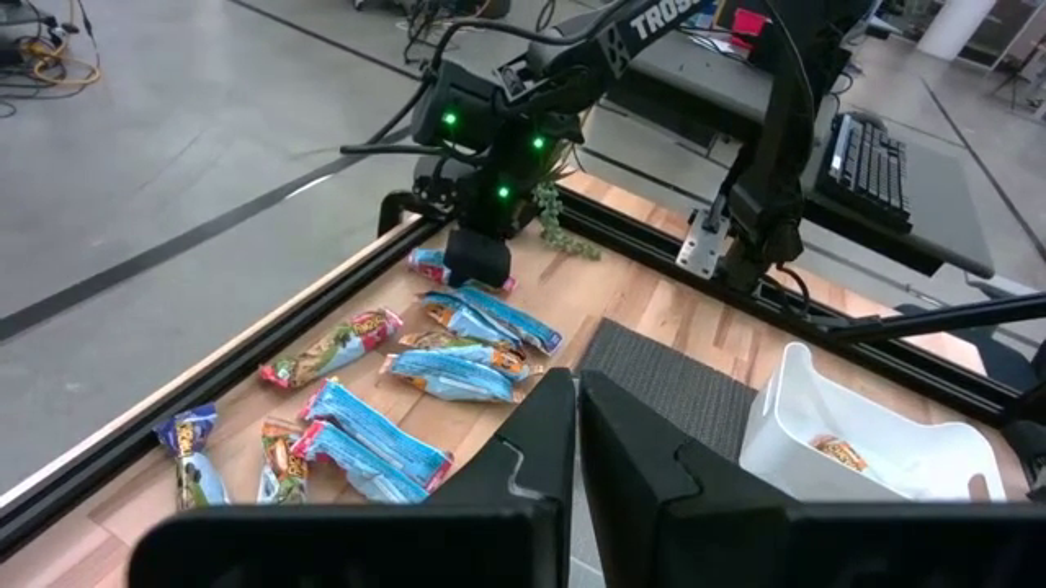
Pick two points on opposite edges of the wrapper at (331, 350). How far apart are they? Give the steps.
True size ≈ 12.3 cm
Edge pixels: (273, 382), (395, 315)
Size in pixels = sqrt((395 - 273)^2 + (382 - 315)^2) = 139 px
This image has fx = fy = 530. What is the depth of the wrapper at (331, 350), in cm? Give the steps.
Distance = focal length * true size / size in pixels = 530 * 12.3 / 139 = 46.9 cm
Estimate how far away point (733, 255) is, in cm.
68.1
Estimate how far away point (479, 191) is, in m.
0.52
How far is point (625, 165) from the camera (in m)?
2.92
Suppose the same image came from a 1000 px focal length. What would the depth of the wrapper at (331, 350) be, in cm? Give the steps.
Distance = focal length * true size / size in pixels = 1000 * 12.3 / 139 = 88.5 cm
